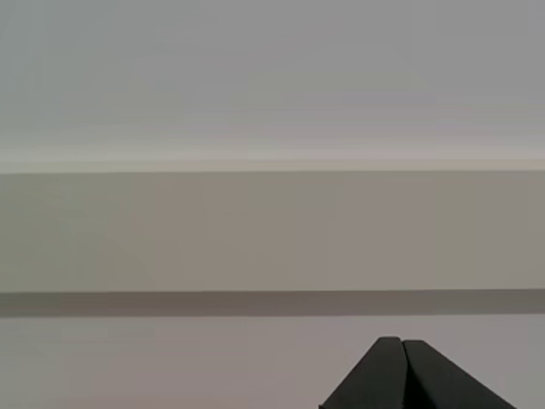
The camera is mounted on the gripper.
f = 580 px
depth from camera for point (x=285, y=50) Around 40.3 cm.
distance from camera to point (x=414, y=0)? It's about 39.1 cm away.
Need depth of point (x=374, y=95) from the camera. Approximately 40.4 cm.
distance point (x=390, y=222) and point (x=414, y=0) About 15.1 cm apart.
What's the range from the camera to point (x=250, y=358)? It's about 41.9 cm away.
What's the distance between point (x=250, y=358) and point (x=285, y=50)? The distance is about 21.9 cm.
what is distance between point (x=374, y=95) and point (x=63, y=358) 28.5 cm or so.
